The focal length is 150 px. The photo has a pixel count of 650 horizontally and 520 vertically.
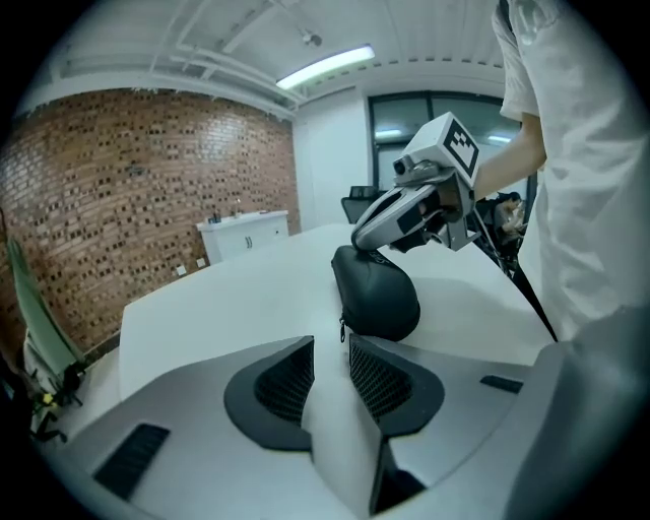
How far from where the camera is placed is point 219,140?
4.452 feet

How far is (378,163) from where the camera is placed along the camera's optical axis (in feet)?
7.47

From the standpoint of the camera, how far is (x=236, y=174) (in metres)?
1.68

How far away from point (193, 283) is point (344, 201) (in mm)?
1615

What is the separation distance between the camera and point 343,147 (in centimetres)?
208.2

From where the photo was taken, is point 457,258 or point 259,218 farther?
point 259,218

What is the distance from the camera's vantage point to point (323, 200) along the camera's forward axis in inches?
101.76

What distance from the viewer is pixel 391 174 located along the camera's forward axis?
2.27 m

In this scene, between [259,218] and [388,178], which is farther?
[388,178]

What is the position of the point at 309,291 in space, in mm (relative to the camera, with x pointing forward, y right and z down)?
(223, -34, 47)

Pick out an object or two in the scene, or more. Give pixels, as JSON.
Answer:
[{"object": "case", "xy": [378, 298]}]

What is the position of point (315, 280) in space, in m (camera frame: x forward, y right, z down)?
(0.254, -0.028, 0.034)

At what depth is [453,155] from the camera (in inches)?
4.63

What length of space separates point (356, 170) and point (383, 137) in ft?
2.72

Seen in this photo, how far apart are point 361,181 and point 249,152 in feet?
5.53

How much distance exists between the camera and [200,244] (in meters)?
1.45

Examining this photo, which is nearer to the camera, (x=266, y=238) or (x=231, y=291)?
(x=231, y=291)

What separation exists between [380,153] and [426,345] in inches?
113.26
